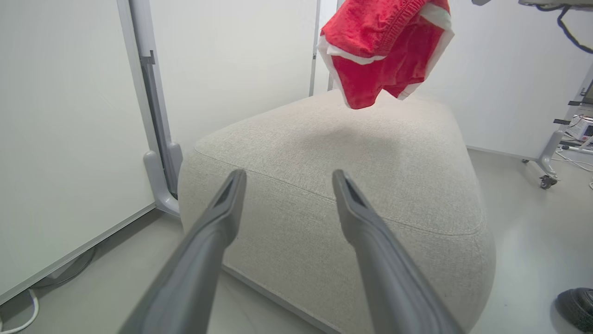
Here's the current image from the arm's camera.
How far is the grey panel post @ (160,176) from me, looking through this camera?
about 67.4 centimeters
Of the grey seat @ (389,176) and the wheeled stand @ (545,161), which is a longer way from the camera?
the wheeled stand
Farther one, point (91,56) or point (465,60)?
point (465,60)
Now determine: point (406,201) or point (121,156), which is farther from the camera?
point (121,156)
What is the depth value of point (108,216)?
about 56.0 centimeters
